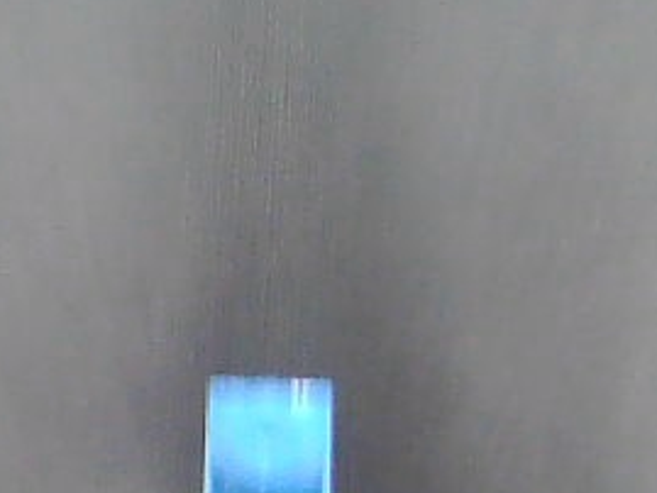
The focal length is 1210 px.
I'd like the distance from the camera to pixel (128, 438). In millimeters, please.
approximately 327 millimeters
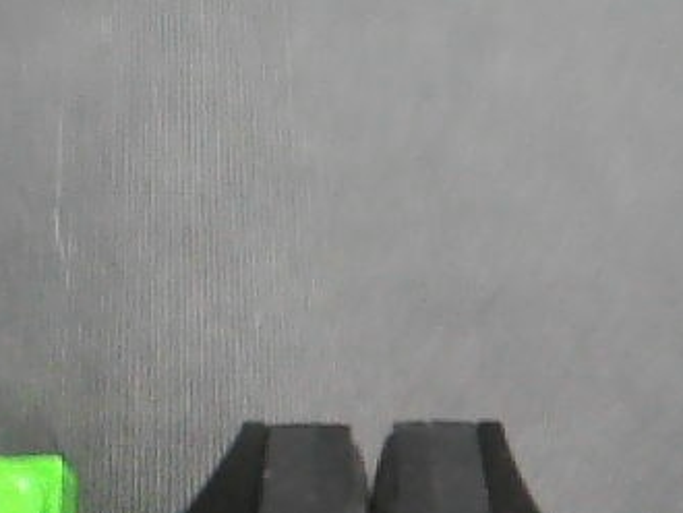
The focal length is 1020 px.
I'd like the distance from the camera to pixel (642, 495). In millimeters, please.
approximately 362 millimeters
